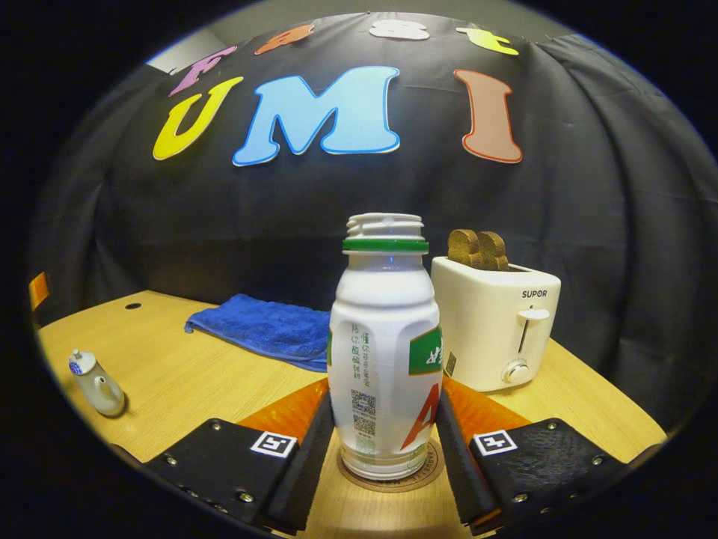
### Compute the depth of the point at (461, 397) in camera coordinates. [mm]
Approx. 94 mm

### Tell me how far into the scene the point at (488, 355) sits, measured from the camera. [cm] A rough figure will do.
Approx. 20 cm

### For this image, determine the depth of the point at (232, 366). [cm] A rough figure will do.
Approx. 28 cm

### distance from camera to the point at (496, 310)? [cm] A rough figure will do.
Approx. 19 cm

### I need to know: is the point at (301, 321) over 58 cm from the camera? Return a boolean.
False

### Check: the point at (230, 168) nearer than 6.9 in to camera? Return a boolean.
False

